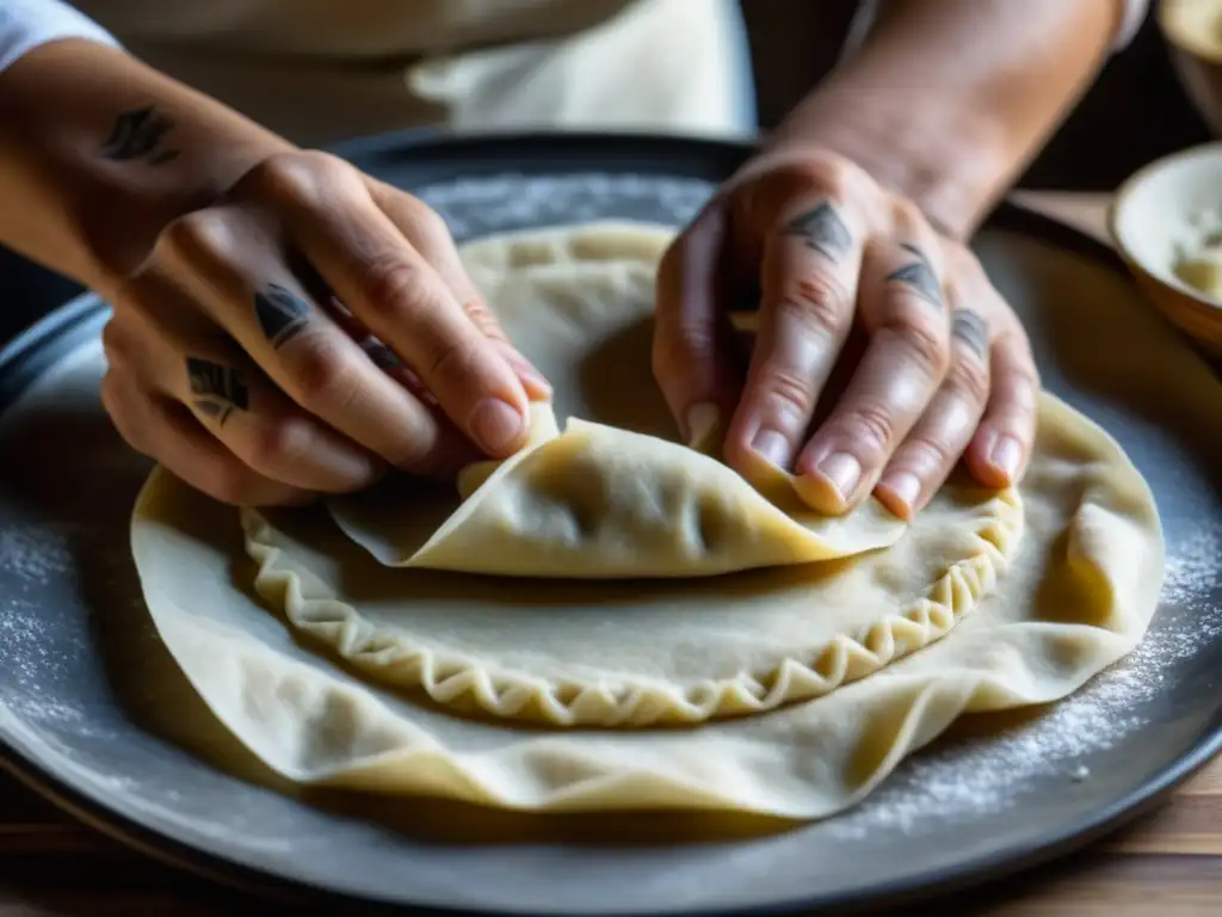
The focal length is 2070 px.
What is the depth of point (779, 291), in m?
0.640
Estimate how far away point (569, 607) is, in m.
0.591
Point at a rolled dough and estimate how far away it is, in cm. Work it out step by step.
Location: (623, 635)
Edge pixels: (154, 607), (1159, 584)
Span in the image = √((1159 - 154)² + (607 - 584)²) = 1005 px
Real span ≈ 28.4 cm
Distance = focal length · real span / span in the image = 2070 · 28.4 / 1005 = 58.5 cm
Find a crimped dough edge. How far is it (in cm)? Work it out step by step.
Location: (640, 696)
Edge pixels: (291, 622), (994, 586)
Span in the image = √((994 - 291)² + (622 - 586)²) = 704 px
Real span ≈ 19.2 cm
Distance = focal length · real span / span in the image = 2070 · 19.2 / 704 = 56.5 cm
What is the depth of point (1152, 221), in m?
0.739
